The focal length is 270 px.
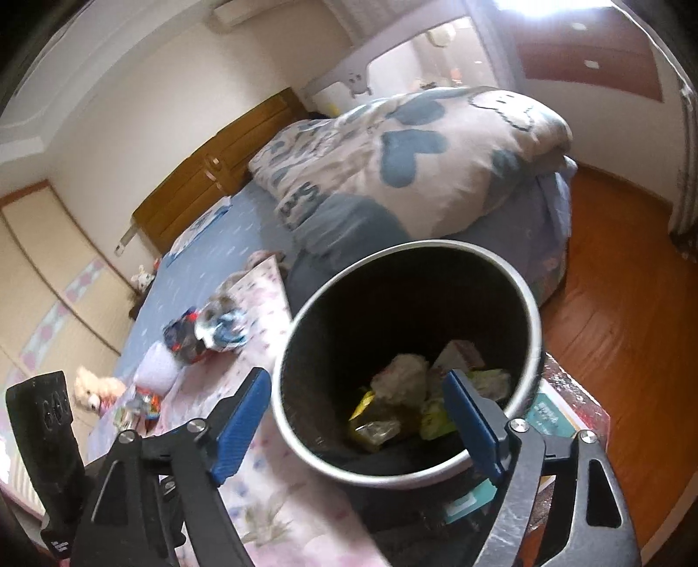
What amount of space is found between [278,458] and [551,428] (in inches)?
12.85

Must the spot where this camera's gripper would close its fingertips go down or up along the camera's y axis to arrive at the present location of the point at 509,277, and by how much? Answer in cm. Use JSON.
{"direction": "up", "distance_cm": 5.2}

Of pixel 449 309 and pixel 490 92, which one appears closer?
pixel 449 309

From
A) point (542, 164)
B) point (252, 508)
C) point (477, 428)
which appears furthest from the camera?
point (542, 164)

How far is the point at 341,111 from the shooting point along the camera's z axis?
4.755 ft

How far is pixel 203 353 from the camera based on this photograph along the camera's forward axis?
0.292 m

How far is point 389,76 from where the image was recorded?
814 mm

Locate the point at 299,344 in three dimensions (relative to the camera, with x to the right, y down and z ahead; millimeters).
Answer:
(-50, 41, 240)

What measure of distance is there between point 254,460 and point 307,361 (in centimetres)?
10.5

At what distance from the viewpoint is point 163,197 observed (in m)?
1.780

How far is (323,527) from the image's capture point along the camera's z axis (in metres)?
0.123

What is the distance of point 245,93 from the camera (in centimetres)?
164.2

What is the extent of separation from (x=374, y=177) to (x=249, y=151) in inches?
81.02

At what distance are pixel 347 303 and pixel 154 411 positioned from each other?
1.112 ft

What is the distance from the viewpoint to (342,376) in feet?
0.901

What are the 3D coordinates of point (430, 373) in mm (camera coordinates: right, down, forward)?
(88, 85, 291)

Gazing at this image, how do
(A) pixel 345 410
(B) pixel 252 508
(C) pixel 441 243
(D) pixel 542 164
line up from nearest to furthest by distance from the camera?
(B) pixel 252 508, (C) pixel 441 243, (A) pixel 345 410, (D) pixel 542 164

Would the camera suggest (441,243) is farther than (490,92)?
No

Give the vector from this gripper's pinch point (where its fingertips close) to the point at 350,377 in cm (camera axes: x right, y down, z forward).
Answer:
(-0.5, 4.7, 15.2)

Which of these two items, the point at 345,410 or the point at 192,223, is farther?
the point at 192,223

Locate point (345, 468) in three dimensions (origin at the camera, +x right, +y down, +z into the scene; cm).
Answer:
(-0.6, 10.5, 14.4)

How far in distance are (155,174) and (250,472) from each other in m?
2.569

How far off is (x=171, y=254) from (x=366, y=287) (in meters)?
2.010

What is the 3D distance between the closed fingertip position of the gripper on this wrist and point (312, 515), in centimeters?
10.7

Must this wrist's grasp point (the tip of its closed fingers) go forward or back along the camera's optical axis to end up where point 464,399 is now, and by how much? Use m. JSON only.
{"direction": "back", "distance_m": 0.039}

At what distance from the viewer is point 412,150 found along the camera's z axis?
0.343 metres

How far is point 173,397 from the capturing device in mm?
314
